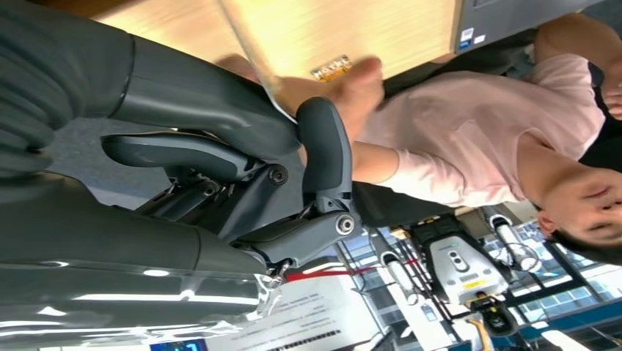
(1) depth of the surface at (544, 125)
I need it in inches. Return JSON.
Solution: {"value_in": 26.2}
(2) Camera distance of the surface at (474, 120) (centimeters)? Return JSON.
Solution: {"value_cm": 69.9}
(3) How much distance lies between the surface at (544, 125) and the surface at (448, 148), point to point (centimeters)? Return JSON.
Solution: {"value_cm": 20.5}
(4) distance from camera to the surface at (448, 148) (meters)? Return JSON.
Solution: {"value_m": 0.679}
